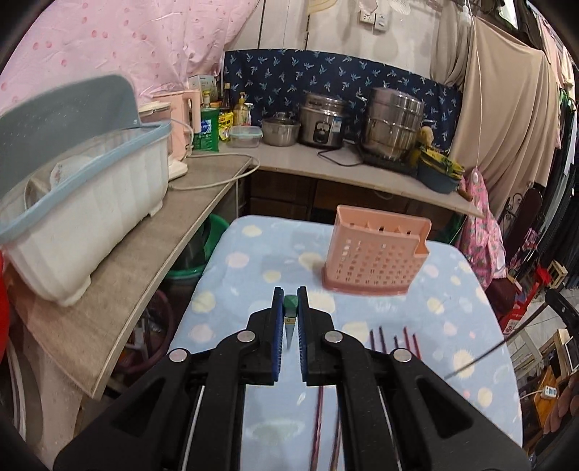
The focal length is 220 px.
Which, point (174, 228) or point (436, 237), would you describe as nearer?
point (174, 228)

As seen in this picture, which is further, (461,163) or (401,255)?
(461,163)

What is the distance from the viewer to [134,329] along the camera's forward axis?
47.3 centimetres

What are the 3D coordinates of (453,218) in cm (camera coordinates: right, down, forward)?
(83.3, -8.6, 91.5)

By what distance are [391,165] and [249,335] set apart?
3.329 ft

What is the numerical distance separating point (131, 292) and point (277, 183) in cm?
74.5

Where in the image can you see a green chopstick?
(290, 326)

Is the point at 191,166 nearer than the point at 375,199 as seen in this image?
Yes

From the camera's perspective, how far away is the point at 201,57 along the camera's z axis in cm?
78.0

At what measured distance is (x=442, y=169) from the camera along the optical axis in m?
0.749

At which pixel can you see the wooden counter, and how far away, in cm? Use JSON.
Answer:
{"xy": [145, 275], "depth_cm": 29.4}

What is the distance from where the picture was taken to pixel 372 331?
332mm

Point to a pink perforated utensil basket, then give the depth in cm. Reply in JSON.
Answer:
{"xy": [376, 265], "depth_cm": 35.7}

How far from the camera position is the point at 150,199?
1.213 feet

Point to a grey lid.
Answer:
[78, 124]

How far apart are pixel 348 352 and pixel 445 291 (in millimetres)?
493

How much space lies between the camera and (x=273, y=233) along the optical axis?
52.1 cm

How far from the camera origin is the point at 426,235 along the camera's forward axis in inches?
14.54

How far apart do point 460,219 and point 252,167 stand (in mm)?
1018

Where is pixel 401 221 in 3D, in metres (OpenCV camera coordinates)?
(0.204, -0.025, 0.371)

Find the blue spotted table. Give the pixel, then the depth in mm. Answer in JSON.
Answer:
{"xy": [253, 261], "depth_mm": 439}

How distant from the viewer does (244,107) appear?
1014mm
